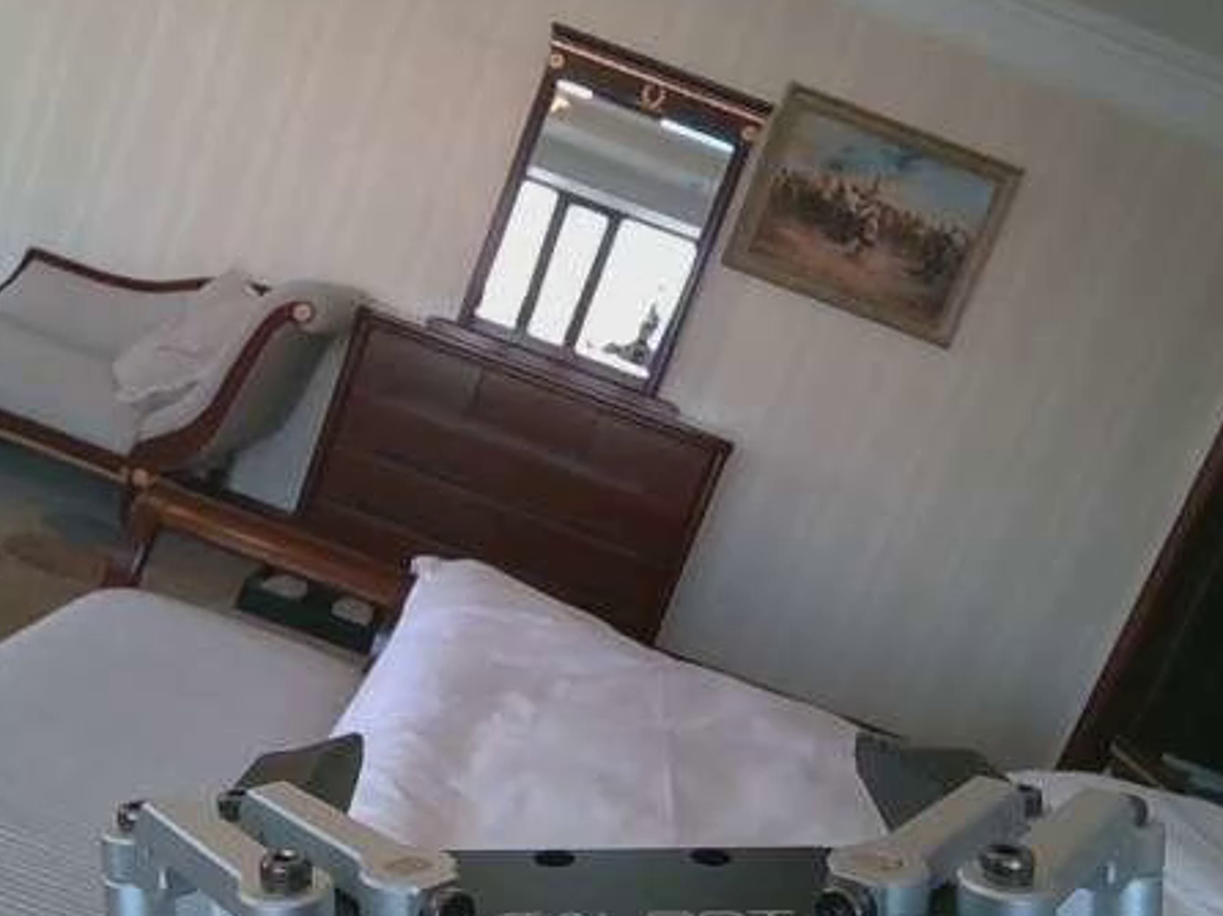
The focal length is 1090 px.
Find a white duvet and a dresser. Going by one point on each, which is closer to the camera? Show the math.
White duvet: at (527, 728), depth ≈ 121.9 cm
Dresser: at (459, 451), depth ≈ 318.7 cm
Depths: 121.9 < 318.7
Answer: white duvet
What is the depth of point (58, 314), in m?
3.480
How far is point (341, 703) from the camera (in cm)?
154.4
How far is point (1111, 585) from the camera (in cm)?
366.7
